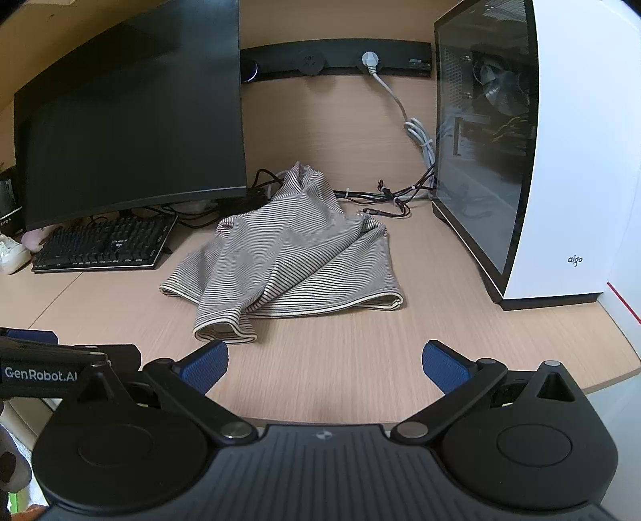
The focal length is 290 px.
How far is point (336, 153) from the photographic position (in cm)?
66.4

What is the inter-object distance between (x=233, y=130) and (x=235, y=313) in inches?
12.48

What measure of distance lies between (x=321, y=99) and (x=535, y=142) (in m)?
0.499

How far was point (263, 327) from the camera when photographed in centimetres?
33.6

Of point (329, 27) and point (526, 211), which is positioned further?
point (329, 27)

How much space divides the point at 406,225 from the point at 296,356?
37.5 cm

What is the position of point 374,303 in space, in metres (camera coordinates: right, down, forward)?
(0.060, 0.049, 0.358)

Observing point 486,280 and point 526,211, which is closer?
point 526,211

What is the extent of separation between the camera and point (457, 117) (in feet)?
1.464

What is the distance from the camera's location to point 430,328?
325 millimetres

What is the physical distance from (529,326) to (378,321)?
0.198 meters

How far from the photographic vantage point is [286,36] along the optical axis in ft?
1.705

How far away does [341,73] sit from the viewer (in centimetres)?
56.6

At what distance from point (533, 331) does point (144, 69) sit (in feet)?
2.411

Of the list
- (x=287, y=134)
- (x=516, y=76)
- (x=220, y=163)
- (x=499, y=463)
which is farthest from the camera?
(x=287, y=134)

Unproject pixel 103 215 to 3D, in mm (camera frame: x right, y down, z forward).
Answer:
(-514, -111, 551)

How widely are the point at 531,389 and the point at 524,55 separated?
317 millimetres

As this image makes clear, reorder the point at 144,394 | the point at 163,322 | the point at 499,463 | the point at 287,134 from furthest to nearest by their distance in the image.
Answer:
1. the point at 287,134
2. the point at 163,322
3. the point at 144,394
4. the point at 499,463

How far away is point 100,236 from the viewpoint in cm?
49.4

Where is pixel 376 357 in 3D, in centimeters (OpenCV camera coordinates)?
(5.2, 9.6, 29.2)

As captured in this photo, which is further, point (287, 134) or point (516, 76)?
point (287, 134)

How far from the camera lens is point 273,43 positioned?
20.77 inches

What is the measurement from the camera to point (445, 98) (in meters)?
0.481
